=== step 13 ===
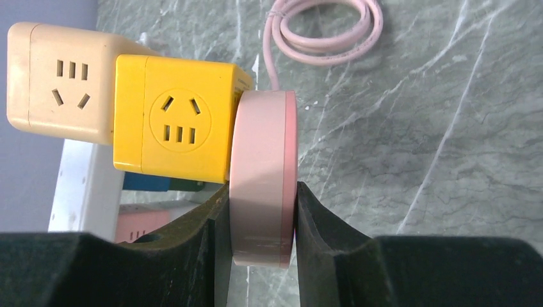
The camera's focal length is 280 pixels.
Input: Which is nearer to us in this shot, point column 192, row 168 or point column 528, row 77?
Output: point column 192, row 168
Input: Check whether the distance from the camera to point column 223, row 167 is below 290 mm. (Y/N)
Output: Y.
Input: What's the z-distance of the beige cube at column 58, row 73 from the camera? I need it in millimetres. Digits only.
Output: 134
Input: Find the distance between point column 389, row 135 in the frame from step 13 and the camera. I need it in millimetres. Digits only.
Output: 232
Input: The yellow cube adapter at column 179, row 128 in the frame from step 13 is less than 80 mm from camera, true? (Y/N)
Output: N.
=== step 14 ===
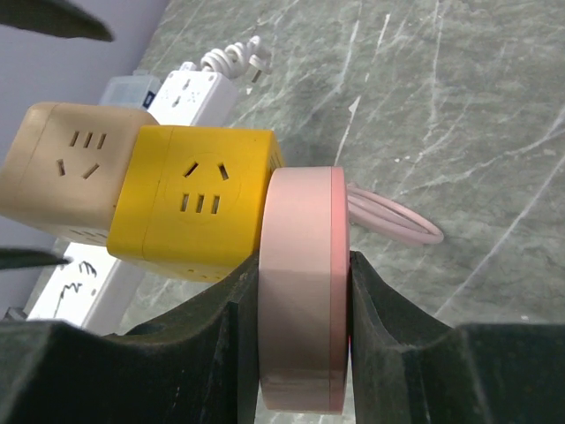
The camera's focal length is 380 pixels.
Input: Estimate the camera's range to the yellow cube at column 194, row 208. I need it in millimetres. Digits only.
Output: 153
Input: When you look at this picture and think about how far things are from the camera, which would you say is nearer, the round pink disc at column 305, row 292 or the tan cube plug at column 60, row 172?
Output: round pink disc
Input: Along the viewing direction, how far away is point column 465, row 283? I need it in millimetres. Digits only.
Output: 301
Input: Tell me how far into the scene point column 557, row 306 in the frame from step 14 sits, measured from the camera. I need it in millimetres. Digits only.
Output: 259
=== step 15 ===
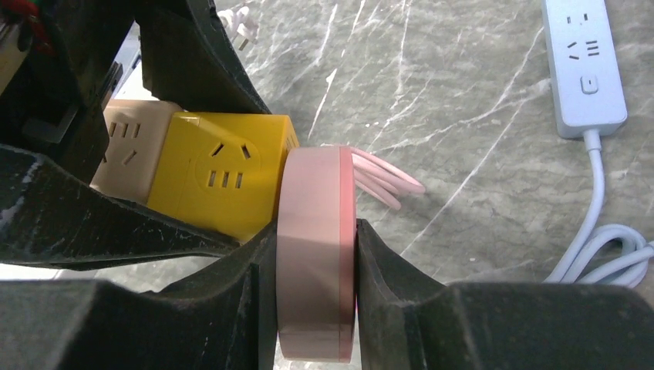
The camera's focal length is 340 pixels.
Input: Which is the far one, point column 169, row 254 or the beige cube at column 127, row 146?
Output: beige cube at column 127, row 146
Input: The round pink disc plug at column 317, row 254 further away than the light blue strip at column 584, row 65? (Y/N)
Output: N.
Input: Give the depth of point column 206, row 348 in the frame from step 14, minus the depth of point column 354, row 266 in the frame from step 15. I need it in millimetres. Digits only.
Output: -43
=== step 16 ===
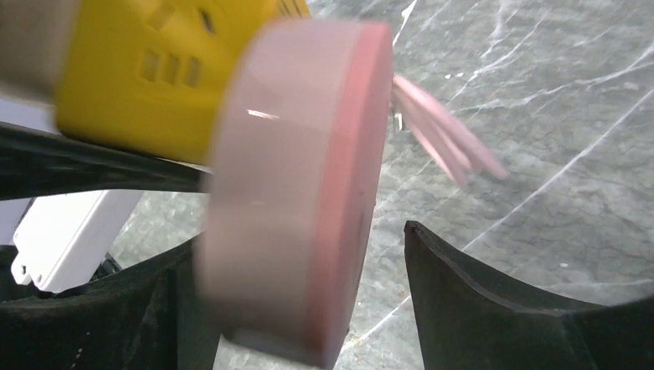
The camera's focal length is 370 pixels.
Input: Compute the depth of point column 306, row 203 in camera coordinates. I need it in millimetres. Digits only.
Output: 67
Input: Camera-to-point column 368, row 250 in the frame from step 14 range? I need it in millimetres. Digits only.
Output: 360
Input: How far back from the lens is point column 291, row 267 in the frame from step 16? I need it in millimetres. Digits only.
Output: 69
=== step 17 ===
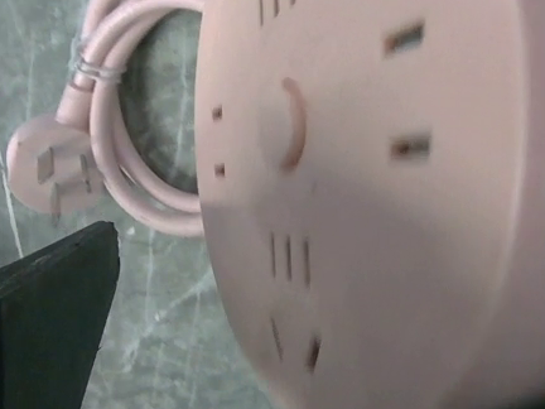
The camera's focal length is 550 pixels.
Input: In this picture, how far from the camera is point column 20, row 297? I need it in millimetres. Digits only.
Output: 103
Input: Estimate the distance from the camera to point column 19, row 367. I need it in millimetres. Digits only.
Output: 103
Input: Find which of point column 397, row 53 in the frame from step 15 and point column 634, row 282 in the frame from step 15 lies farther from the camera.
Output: point column 397, row 53 in the frame from step 15
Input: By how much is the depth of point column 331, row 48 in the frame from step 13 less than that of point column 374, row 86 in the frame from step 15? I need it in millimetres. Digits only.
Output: 130
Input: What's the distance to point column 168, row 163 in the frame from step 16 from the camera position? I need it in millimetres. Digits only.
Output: 102
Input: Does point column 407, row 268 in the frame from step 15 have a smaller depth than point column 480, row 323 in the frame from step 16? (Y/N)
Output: N.
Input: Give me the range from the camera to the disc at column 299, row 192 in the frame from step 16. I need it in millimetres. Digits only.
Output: 67
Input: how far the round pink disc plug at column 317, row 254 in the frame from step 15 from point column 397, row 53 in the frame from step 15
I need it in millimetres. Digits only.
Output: 344
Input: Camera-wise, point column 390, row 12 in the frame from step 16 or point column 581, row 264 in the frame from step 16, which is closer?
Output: point column 581, row 264 in the frame from step 16
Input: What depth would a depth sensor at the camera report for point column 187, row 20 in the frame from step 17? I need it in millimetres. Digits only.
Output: 187
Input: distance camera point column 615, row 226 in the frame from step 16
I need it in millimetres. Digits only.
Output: 237
